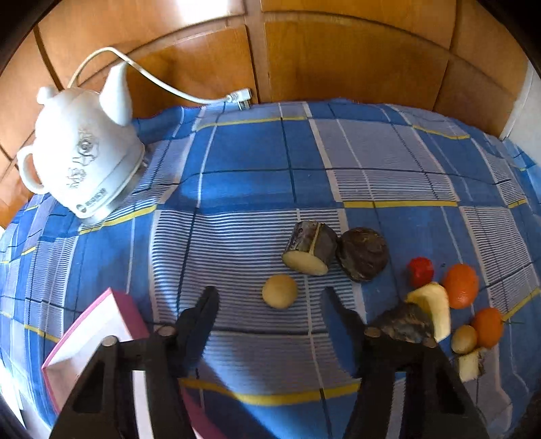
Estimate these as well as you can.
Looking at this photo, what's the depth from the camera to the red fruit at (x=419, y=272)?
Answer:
The distance between the lens and the red fruit at (x=419, y=272) is 13.1 cm.
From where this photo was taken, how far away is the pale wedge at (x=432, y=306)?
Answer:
The camera sees the pale wedge at (x=432, y=306) at a depth of 10.5 cm.
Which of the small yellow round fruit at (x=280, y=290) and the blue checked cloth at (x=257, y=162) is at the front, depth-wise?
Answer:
Comparing the small yellow round fruit at (x=280, y=290) with the blue checked cloth at (x=257, y=162), the nearer to the camera is the small yellow round fruit.
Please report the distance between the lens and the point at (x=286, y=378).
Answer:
Along the camera's viewing axis, the point at (x=286, y=378) is 10.6 cm out.
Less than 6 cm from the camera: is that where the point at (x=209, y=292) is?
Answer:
no
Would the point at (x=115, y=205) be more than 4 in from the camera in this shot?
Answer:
yes
